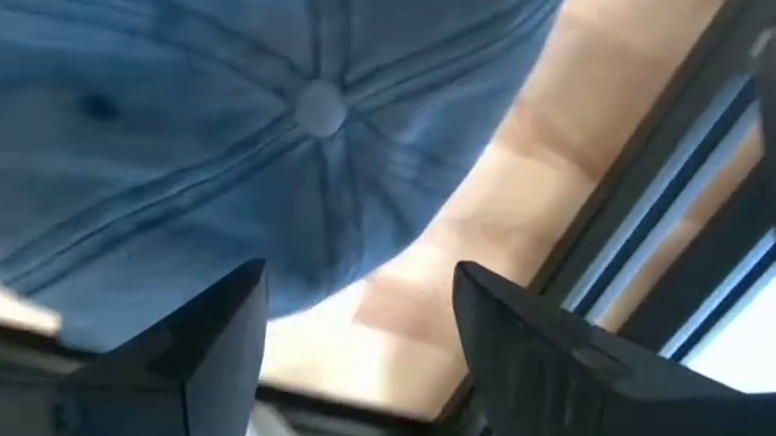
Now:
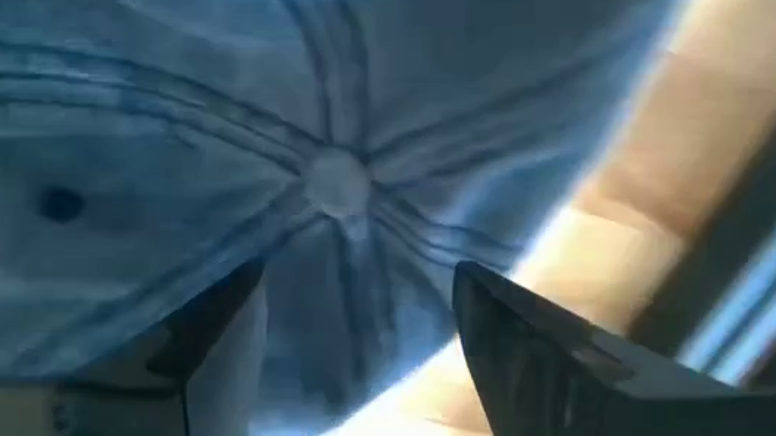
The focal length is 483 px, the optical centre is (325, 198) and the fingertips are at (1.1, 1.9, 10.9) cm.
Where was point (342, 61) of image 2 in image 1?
[332, 7]
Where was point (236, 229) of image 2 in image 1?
[238, 142]
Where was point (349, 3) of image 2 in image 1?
out of view
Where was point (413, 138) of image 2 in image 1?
[380, 72]
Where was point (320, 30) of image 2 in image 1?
out of view
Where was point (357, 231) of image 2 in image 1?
[334, 149]
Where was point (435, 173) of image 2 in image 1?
[396, 100]
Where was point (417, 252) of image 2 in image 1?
[381, 166]
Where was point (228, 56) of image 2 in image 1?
[242, 0]
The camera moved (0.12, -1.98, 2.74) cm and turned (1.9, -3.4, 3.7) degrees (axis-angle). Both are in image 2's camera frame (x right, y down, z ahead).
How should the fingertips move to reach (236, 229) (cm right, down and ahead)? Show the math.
Same point in image 1: (238, 142)
Lens distortion: small
Without the rotation = (238, 142) rotated by (-1.9, 3.4, -3.7) degrees = (265, 163)
Shift in y = 163 - 229 = -66 px
Pixels from centre = 163 - 198 = -35 px
Depth = (focal length * move down - pixels from centre * move ahead) / shift = (483 * (-1.98) - (-35) * 2.74) / (-66) = (-956.34 - (-95.9)) / (-66) = -860.44 / (-66) = 13.0 cm
Right of the camera = (x - centre x) * depth / focal length = (236 - 325) * 13.0 / 483 = -2.4 cm
Down from the camera = (y - centre y) * depth / focal length = (229 - 198) * 13.0 / 483 = 0.8 cm
From the fingertips = (right, down, depth) - fingertips = (-2.4, 0.8, 13.0) - (1.1, 1.9, 10.9) = (-3.5, -1.1, 2.1) cm
Between the fingers? no
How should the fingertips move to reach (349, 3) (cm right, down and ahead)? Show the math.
Same point in image 1: out of view, so can't triangulate
Estimated depth: about 10.9 cm
Right of the camera = (x - centre x) * depth / focal length = (349 - 325) * 10.9 / 483 = 0.5 cm
Down from the camera = (y - centre y) * depth / focal length = (3 - 198) * 10.9 / 483 = -4.4 cm
From the fingertips = (right, down, depth) - fingertips = (0.5, -4.4, 10.9) - (1.1, 1.9, 10.9) = (-0.6, -6.3, 0.0) cm
Between the fingers? no
